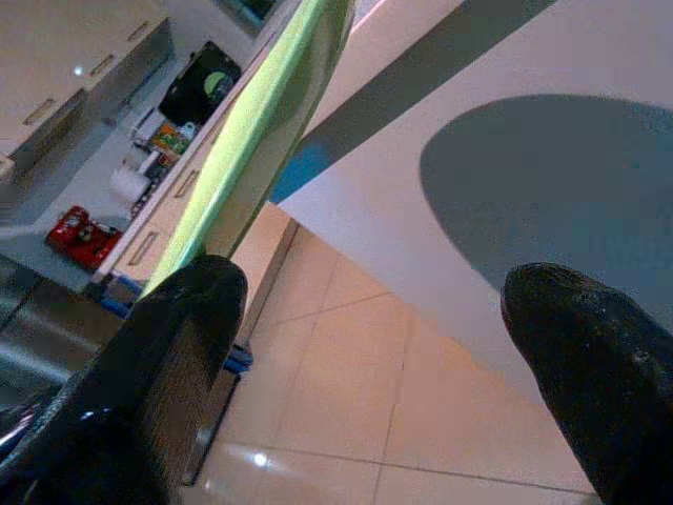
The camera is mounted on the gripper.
The depth of the spot at pixel (457, 300) is 0.563 m.
Checking the spot at pixel (599, 42) against the spot at pixel (409, 136), the farther from the camera turns out to be the spot at pixel (409, 136).
The straight-line distance between the spot at pixel (355, 145) and the spot at pixel (599, 42) is 0.199 m.
A straight line from the spot at pixel (457, 300) to the spot at pixel (409, 136) would be 0.274 m long.
Going straight from the spot at pixel (514, 28) to the spot at pixel (605, 53) covers 0.059 m.
